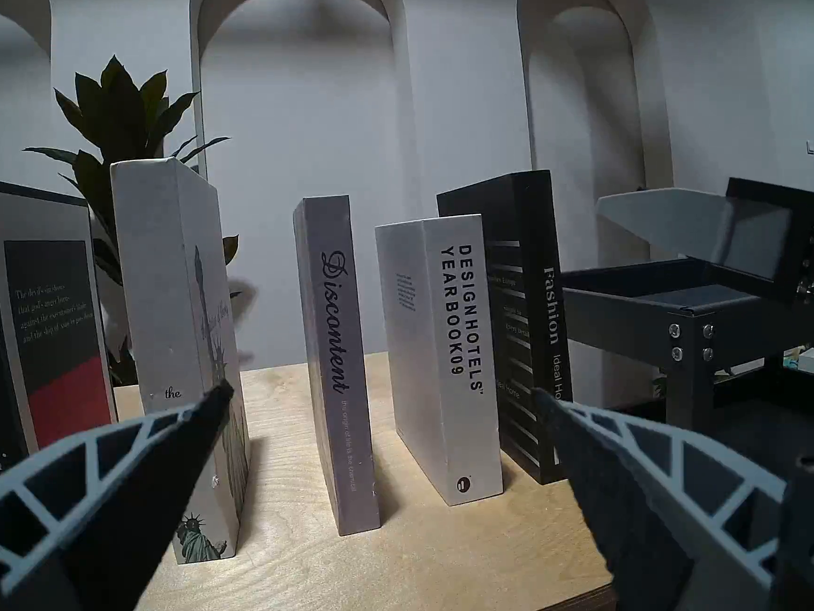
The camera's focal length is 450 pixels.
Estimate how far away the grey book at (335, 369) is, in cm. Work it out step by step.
Actual span ≈ 23.8 cm
Edge pixels: (319, 197), (352, 533)
Span in pixels = √((352 − 319)² + (533 − 197)²) = 338 px
Distance = focal length × actual span / span in pixels = 450 × 23.8 / 338 = 31.7 cm
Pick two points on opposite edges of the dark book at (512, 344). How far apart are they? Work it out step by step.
Actual span ≈ 25.1 cm
Edge pixels: (492, 179), (529, 473)
Span in pixels = √((529 − 492)² + (473 − 179)²) = 296 px
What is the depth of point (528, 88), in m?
2.052
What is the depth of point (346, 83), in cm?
183.0
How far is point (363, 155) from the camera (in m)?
1.862
